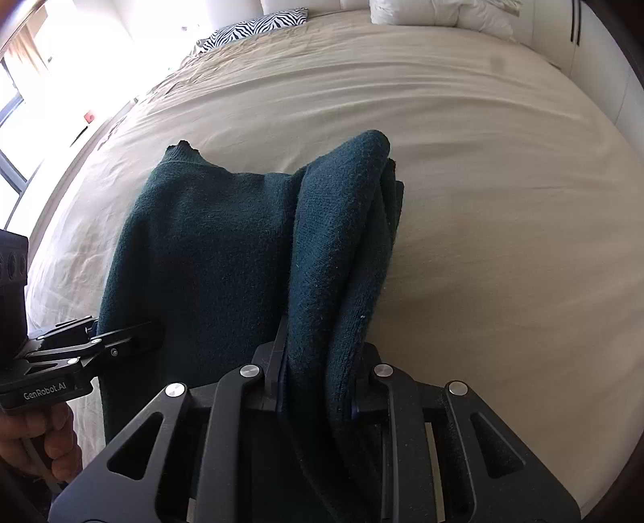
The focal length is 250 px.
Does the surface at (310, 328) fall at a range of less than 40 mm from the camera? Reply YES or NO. NO
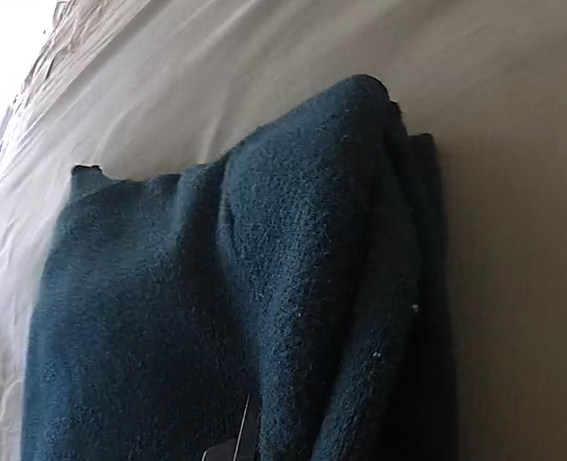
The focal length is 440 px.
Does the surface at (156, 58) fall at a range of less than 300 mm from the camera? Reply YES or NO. NO
